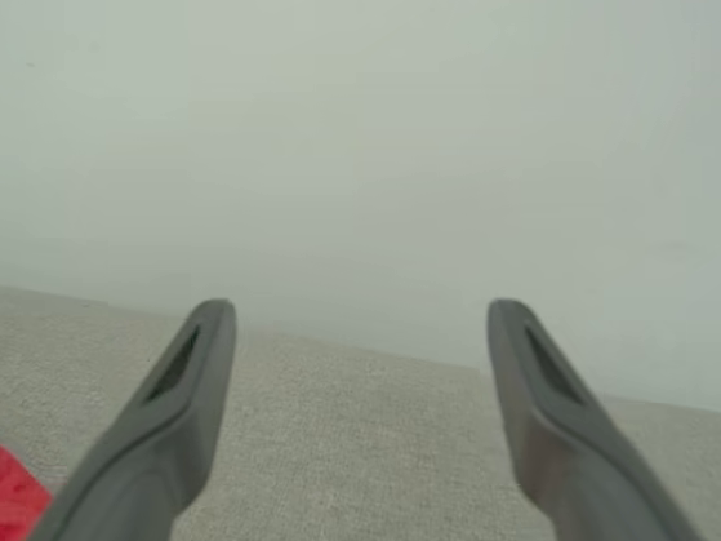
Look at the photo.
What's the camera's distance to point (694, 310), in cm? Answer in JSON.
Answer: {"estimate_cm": 59.1}
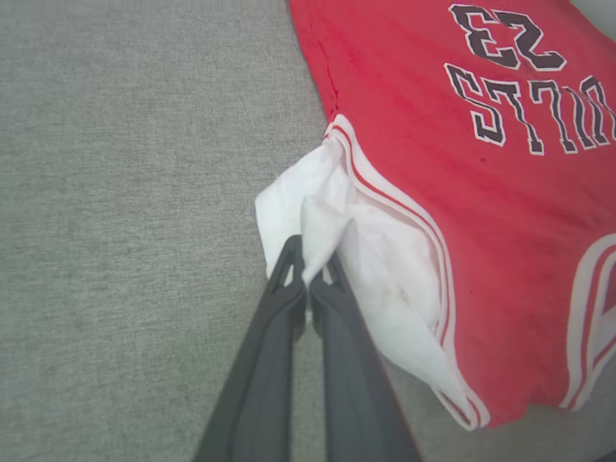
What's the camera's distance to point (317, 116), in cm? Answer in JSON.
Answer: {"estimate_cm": 18.0}
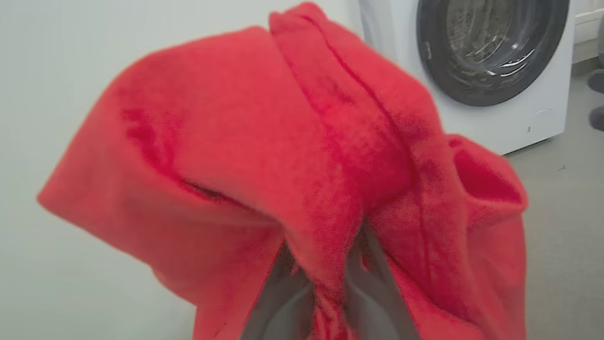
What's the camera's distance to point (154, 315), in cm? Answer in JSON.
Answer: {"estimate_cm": 53.2}
